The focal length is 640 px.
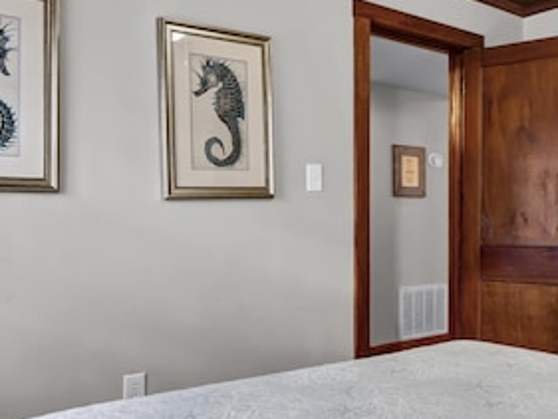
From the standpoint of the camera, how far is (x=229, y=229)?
2.79 metres

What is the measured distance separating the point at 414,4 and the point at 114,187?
1948mm

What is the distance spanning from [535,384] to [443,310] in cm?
411

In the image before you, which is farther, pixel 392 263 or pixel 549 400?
pixel 392 263

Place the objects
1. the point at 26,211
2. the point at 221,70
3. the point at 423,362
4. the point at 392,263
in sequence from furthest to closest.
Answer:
the point at 392,263, the point at 221,70, the point at 26,211, the point at 423,362

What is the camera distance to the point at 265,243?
9.45 ft

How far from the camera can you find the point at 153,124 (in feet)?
8.61

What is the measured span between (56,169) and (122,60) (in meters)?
0.50

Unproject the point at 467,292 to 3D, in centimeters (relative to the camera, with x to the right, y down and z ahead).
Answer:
(117, 52, 377)

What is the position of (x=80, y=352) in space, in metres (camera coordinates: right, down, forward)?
(-0.70, 0.52, 2.44)

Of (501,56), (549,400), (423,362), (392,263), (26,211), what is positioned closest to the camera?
(549,400)

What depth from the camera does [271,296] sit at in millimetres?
2880

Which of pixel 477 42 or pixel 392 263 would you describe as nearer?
pixel 477 42

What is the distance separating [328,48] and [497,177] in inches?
51.8

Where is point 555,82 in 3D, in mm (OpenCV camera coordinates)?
(1545, -714, 3377)

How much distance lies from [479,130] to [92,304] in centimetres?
242

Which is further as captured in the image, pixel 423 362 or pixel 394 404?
pixel 423 362

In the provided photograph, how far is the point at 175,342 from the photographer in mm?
2631

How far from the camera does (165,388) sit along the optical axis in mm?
2618

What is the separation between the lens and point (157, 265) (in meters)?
2.60

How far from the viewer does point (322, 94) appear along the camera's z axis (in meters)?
3.08

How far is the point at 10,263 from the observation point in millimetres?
2329

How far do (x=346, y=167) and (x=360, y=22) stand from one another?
750 mm
